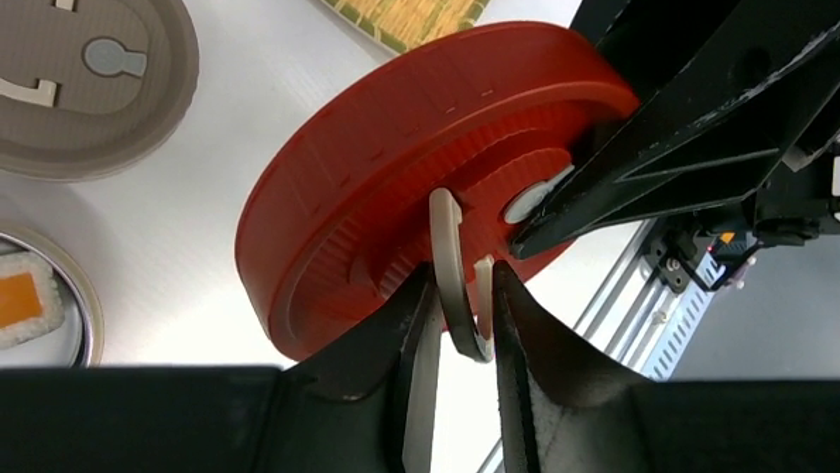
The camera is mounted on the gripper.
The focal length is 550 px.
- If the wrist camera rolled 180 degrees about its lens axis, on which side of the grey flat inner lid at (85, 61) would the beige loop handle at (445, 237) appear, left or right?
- Left.
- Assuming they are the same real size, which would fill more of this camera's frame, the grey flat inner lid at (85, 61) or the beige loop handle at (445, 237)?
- The beige loop handle.
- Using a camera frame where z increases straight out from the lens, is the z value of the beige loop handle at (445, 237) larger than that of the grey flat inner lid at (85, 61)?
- No.
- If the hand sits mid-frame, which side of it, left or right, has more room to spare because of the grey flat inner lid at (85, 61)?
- Right.
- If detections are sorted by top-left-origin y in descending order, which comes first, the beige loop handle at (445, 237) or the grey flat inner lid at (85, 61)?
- The beige loop handle.
